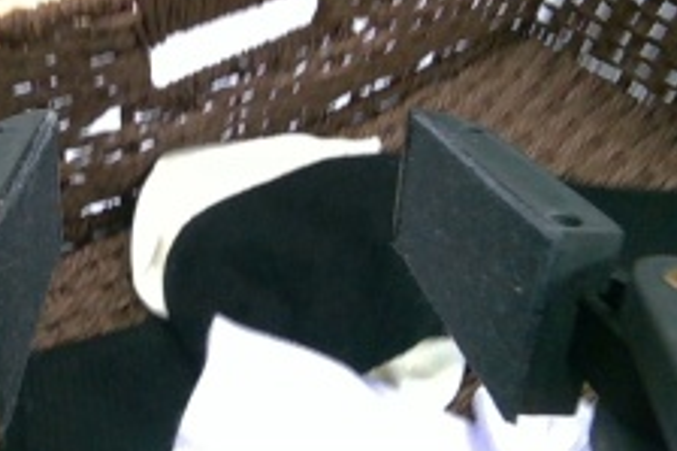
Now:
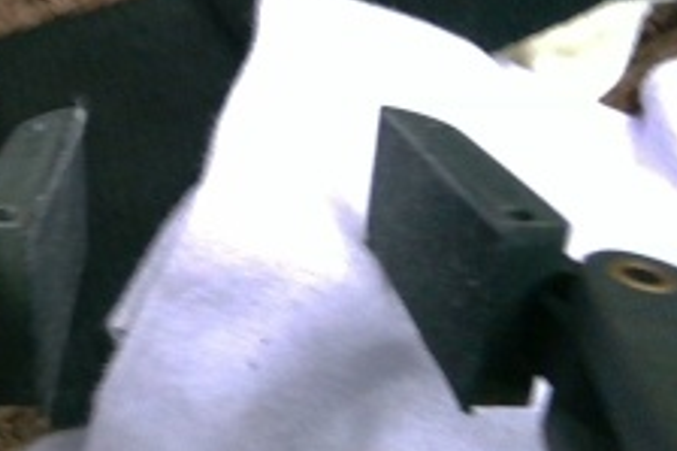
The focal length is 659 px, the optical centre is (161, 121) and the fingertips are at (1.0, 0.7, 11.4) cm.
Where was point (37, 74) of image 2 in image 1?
[53, 383]
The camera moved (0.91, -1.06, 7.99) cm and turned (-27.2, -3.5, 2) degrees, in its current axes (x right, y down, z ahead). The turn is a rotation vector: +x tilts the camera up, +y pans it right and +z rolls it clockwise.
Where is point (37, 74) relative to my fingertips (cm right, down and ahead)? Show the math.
Same point in image 1: (53, 383)
Lens distortion: small
Without the rotation = (53, 383) rotated by (27.2, 3.5, -2) degrees = (104, 59)
Shift in x = 104 - 37 = 67 px
Pixels from centre = 104 - 161 = -57 px
Depth = (focal length * move right - pixels from centre * move ahead) / shift = (659 * 0.91 - (-57) * 7.99) / 67 = (599.69 - (-455.43)) / 67 = 1055.12 / 67 = 15.7 cm
Right of the camera = (x - centre x) * depth / focal length = (37 - 161) * 15.7 / 659 = -3.0 cm
Down from the camera = (y - centre y) * depth / focal length = (74 - 121) * 15.7 / 659 = -1.1 cm
Offset = (right, down, depth) - fingertips = (-3.0, -1.1, 15.7) - (1.0, 0.7, 11.4) = (-4.0, -1.8, 4.3) cm
Between the fingers? no
